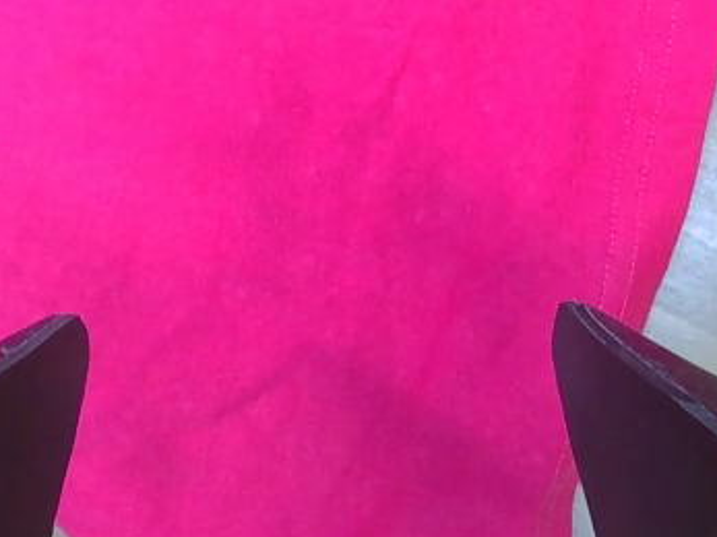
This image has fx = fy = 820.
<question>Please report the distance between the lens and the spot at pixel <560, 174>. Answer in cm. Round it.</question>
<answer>~24 centimetres</answer>
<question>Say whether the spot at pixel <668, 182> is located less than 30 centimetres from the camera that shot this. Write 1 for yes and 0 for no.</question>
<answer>1</answer>
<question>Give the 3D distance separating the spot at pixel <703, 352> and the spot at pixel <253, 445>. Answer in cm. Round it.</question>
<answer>~14 centimetres</answer>
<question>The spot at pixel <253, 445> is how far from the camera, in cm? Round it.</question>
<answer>~26 centimetres</answer>
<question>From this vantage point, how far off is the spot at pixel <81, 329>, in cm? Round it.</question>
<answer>~15 centimetres</answer>
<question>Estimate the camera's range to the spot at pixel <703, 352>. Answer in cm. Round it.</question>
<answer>~24 centimetres</answer>
